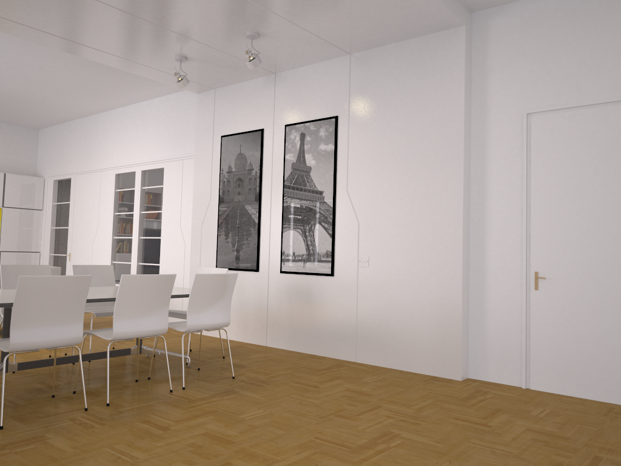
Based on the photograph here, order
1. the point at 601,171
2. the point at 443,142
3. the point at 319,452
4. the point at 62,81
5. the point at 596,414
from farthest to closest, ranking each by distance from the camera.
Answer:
the point at 62,81, the point at 443,142, the point at 601,171, the point at 596,414, the point at 319,452

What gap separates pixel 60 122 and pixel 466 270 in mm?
8511

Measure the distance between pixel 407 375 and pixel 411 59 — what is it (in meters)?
3.11

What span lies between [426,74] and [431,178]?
1.05m

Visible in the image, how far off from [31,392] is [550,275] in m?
4.30

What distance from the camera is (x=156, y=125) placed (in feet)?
27.7

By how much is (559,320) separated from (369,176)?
89.4 inches

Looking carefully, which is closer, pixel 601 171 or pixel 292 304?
pixel 601 171

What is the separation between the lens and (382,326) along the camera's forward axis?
545cm

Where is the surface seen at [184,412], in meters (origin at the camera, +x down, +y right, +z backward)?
(1.31, -0.87, -3.70)

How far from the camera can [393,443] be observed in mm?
3206

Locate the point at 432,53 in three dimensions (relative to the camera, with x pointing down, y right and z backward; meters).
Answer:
(-1.65, 1.20, -5.30)

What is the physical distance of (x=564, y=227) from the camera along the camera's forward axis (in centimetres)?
456

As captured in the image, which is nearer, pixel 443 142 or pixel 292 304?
pixel 443 142

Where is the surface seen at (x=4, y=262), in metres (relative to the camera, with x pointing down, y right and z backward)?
(0.76, -5.74, -10.09)

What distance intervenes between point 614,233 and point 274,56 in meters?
3.87

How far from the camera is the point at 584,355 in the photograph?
14.4 feet

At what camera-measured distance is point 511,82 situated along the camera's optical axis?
495 centimetres

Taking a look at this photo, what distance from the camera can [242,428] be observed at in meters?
3.39

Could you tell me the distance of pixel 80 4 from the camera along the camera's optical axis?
4.91m

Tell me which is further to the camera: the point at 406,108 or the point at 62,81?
the point at 62,81

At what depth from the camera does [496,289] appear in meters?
4.91

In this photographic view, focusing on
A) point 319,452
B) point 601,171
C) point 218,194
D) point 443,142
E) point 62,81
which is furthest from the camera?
point 62,81
